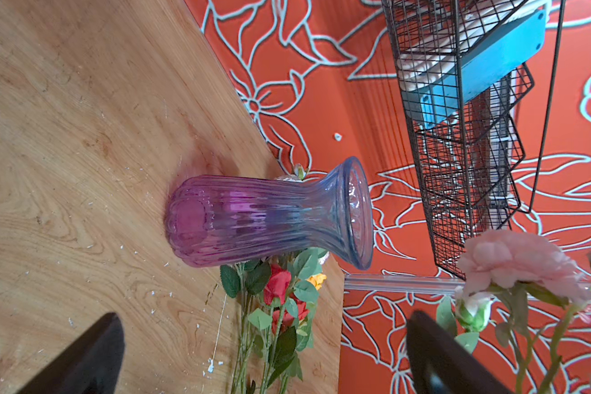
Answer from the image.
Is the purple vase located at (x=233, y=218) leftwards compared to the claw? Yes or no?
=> Yes
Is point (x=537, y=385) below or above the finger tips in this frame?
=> Below
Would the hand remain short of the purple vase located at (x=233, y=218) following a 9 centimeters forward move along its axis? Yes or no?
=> Yes
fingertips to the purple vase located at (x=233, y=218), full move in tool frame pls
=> Left: 2.7 centimeters / down: 11.2 centimeters / forward: 19.5 centimeters
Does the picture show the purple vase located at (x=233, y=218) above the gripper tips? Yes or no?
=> Yes
